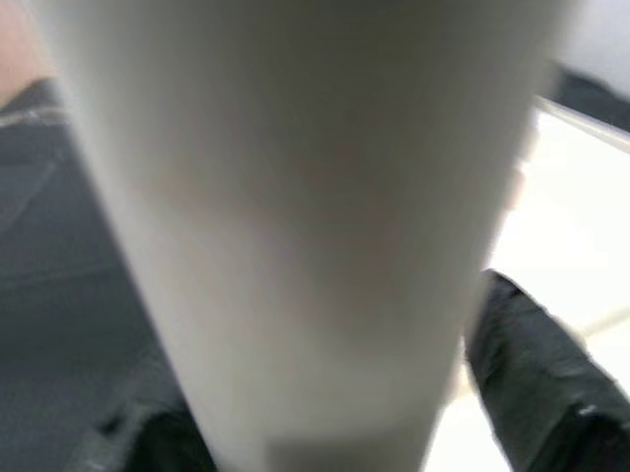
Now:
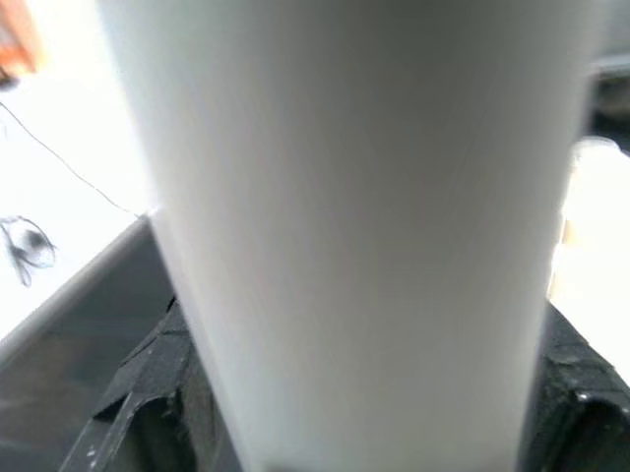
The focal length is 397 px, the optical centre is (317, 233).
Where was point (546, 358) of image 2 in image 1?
moved
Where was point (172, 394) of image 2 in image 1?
moved
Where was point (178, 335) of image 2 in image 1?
on the gripper
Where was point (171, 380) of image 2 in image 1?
moved
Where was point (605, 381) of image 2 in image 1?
on the gripper
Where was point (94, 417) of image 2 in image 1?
on the gripper
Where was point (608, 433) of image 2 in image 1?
on the gripper
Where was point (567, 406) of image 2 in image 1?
on the gripper
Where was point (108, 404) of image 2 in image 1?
on the gripper
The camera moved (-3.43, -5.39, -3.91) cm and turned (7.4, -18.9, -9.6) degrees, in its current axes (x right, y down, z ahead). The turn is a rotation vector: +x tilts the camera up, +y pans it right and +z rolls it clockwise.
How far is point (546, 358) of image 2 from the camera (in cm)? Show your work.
In image 1: it moved, so can't triangulate
Estimated depth ≈ 6.6 cm
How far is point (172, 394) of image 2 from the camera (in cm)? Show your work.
In image 1: it moved, so can't triangulate
Estimated depth ≈ 6.0 cm
